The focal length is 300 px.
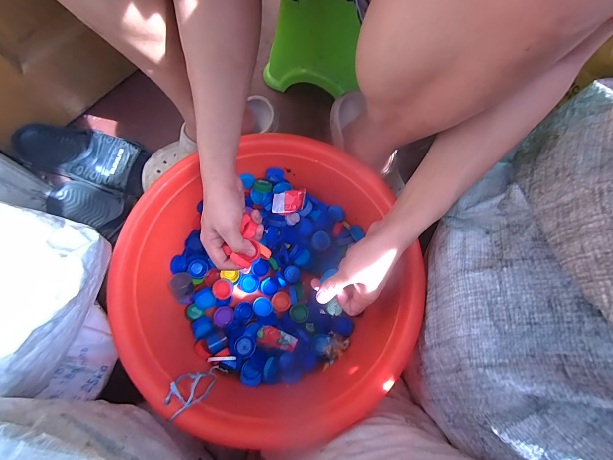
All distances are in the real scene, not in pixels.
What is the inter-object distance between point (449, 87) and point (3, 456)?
0.35 meters

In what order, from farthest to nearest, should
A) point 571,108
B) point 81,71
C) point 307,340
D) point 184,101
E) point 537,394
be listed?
point 81,71, point 307,340, point 184,101, point 571,108, point 537,394

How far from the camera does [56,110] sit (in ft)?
1.81

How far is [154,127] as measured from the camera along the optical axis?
59.1 centimetres

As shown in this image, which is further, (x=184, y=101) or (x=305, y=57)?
(x=305, y=57)

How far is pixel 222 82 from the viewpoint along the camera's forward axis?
1.077 feet

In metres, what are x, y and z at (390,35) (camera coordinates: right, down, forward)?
(0.053, -0.122, 0.190)

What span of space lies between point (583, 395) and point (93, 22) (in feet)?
1.80

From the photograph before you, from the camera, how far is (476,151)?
306 mm

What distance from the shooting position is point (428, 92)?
0.721 ft

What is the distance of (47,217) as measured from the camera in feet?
1.00

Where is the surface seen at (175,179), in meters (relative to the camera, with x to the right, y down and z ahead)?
(-0.183, -0.071, 0.424)

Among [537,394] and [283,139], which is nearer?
[537,394]

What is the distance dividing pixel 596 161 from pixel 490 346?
19.5 cm

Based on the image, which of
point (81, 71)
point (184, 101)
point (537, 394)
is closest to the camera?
point (537, 394)

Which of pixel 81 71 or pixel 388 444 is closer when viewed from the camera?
pixel 388 444

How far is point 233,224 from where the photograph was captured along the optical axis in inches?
14.47

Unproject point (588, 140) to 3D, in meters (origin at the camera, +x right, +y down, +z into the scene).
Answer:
(0.275, -0.087, 0.295)

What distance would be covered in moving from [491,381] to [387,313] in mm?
164

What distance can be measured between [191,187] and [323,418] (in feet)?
1.15

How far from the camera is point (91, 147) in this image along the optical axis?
1.624 feet

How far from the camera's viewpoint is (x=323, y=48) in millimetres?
517

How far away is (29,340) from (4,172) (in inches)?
12.96
